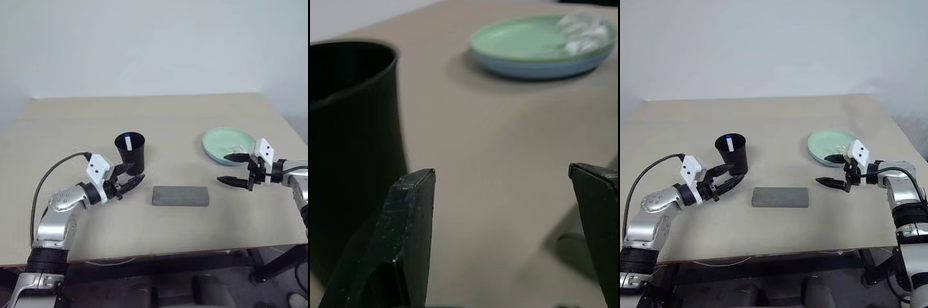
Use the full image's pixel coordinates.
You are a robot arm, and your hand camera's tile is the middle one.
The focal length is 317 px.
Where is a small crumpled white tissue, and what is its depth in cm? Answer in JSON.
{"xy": [582, 29], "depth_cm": 43.1}
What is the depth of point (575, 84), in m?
0.345
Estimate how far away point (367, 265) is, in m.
0.059
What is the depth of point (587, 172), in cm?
9.3
